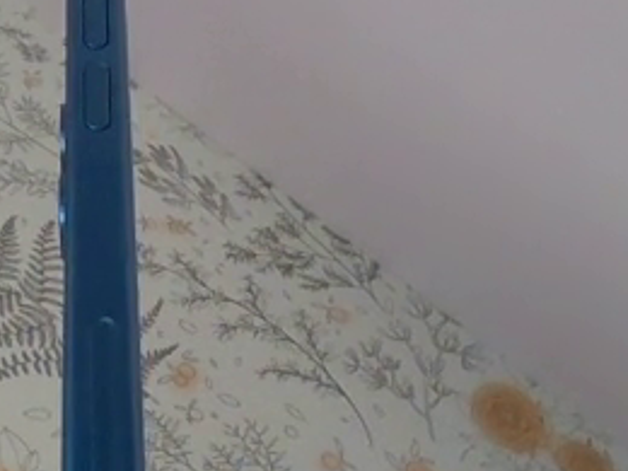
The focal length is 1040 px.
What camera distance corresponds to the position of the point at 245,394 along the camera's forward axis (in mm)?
493

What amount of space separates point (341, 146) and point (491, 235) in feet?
0.294

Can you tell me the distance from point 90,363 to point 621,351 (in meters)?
0.462

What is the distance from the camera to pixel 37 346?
1.547ft

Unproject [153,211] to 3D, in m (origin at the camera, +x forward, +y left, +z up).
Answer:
(0.554, 0.088, 0.013)

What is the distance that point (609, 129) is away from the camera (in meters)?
0.479

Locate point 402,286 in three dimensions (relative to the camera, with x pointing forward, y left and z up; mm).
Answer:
(576, -44, -28)

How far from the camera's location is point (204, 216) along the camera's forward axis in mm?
564

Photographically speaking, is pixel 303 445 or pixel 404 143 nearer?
pixel 303 445

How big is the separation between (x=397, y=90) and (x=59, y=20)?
0.768 feet

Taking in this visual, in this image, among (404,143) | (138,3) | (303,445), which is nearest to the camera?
(303,445)

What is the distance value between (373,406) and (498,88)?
0.523 ft

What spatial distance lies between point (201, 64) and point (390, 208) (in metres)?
0.134

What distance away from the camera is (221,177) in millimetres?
589

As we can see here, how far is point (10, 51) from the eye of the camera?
60.6 centimetres

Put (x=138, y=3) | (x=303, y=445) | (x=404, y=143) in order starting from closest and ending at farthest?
(x=303, y=445) → (x=404, y=143) → (x=138, y=3)

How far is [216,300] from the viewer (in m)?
0.526

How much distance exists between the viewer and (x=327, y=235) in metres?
0.584

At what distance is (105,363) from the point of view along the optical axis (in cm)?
9.5

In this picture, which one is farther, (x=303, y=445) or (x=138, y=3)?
(x=138, y=3)

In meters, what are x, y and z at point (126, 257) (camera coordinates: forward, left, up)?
(0.104, 0.019, -0.002)

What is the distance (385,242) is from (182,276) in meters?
0.114
